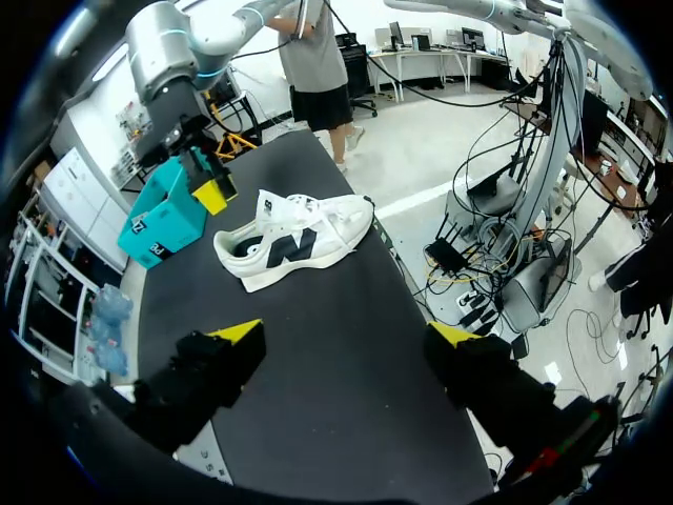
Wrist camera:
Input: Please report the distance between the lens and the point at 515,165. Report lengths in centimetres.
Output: 82.4 cm
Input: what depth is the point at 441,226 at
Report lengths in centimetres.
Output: 106.3 cm
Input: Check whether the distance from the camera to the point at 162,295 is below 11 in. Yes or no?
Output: No
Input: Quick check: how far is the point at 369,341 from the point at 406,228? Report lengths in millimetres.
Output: 1095 mm
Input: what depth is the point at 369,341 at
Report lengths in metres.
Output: 0.302 m
